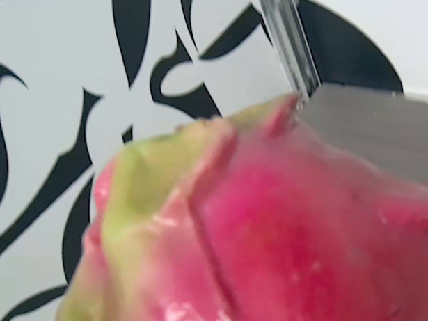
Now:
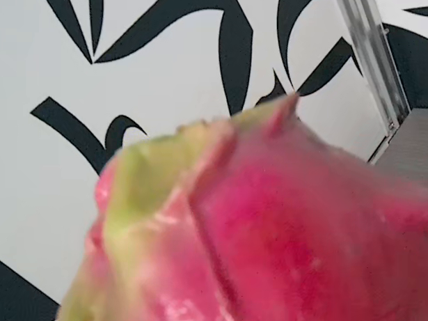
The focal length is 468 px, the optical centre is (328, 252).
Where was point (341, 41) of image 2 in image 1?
[249, 7]
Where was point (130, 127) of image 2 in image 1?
[5, 76]
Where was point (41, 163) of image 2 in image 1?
out of view
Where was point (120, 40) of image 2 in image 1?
out of view
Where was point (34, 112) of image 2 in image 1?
out of view
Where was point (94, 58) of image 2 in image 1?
out of view
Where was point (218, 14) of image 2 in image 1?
out of view
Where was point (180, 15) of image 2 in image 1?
out of view
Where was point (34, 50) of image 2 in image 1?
out of view
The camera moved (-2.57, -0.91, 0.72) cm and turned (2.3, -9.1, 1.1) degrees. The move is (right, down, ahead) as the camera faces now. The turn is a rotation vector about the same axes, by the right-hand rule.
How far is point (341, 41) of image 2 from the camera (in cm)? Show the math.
Match in image 1: (249, 7)
Lens distortion: small, but non-square pixels can throw off triangulation
Estimated depth ≈ 60.6 cm
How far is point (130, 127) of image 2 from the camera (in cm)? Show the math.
Match in image 1: (5, 76)
Lens distortion: small, but non-square pixels can throw off triangulation
Estimated depth ≈ 44.2 cm
